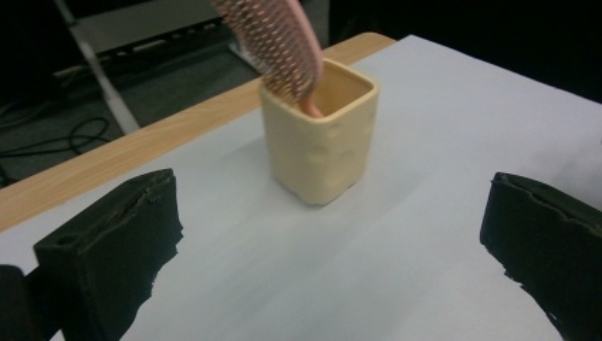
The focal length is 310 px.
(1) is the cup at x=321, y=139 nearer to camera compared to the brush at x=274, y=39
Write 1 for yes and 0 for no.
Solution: 0
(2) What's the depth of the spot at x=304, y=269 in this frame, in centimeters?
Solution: 26.6 centimeters
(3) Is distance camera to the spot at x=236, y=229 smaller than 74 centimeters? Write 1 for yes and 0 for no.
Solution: 1
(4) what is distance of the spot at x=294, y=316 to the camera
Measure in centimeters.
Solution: 24.0 centimeters
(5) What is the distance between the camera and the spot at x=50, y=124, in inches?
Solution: 56.7 inches
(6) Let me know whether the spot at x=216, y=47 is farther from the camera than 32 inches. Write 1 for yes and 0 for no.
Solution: 1
